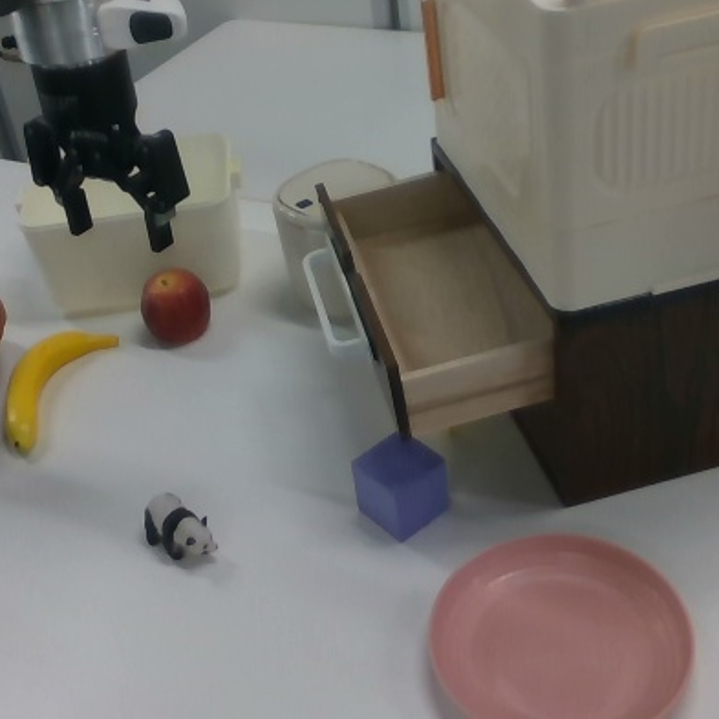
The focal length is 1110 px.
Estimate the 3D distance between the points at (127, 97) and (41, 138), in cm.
10.2
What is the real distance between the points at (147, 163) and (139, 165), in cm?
4.4
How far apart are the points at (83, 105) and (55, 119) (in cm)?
2.8
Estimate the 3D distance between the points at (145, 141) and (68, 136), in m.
0.084
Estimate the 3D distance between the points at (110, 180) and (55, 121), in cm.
6.8
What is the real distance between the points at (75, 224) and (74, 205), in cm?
1.6
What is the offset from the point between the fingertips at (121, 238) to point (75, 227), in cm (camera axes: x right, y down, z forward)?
-4.2, -1.0, 1.2
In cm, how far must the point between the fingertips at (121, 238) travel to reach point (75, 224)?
4.5
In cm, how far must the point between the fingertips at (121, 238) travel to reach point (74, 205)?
5.1
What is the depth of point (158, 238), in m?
0.914
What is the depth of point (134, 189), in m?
0.890
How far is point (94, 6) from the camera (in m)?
0.818
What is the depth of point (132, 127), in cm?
88.3
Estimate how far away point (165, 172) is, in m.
0.875
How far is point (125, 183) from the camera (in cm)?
88.7
